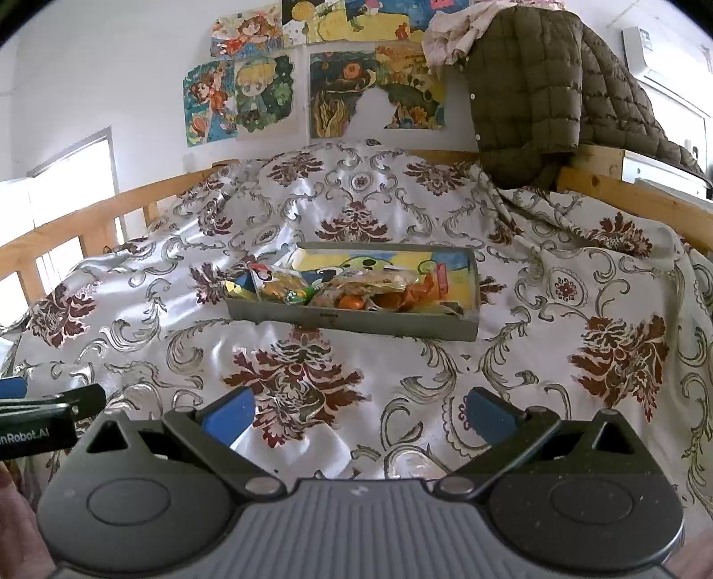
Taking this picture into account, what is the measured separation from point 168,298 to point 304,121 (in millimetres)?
1007

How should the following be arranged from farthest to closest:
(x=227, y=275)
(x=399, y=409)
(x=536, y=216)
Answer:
(x=536, y=216) > (x=227, y=275) > (x=399, y=409)

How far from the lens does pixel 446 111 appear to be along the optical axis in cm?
109.1

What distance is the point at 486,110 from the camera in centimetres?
81.8

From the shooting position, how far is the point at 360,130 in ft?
3.763

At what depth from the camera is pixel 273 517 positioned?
4.6 cm

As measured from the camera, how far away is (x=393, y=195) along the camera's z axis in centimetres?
78.1

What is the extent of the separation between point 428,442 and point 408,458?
0.072 ft

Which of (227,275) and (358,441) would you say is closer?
(358,441)

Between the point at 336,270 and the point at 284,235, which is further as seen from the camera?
the point at 284,235

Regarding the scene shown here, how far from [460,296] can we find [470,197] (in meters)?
0.435

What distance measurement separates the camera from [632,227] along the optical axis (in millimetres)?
379

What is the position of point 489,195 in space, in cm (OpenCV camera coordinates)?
(34.6, -31.1, 81.2)

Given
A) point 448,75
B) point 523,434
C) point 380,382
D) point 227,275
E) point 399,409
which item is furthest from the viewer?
point 448,75

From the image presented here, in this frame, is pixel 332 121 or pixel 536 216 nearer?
pixel 536 216

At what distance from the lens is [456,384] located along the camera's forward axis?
33.0 centimetres

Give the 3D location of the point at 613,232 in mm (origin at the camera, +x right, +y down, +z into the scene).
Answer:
(428, -132, 429)

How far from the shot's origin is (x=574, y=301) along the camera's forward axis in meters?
0.416

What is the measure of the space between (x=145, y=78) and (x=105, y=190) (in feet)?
2.015

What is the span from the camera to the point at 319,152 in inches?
34.96

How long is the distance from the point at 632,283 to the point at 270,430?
48.4cm

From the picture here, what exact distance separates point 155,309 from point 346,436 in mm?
323

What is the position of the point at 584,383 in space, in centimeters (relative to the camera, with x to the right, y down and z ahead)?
(22.8, 7.5, 27.6)
